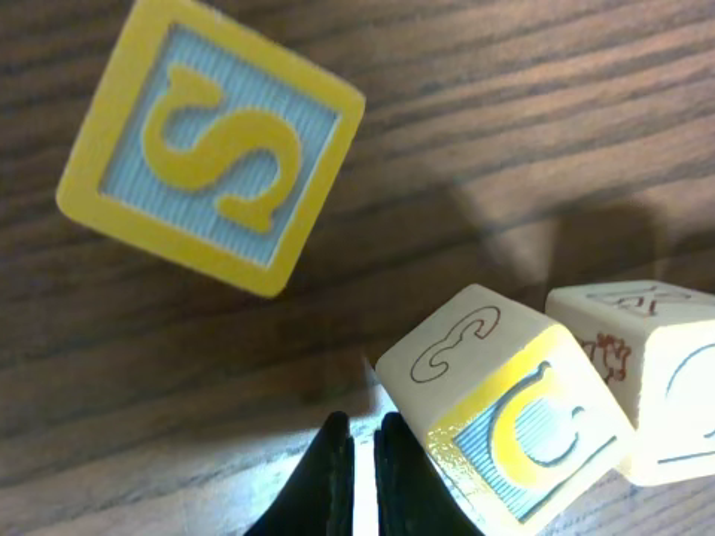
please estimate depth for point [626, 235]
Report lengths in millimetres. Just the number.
110
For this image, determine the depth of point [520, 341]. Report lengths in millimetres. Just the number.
77
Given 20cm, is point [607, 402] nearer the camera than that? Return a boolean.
True
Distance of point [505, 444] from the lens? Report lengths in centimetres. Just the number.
7.8
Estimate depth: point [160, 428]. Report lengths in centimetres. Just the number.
9.5
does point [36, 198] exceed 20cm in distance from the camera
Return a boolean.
False
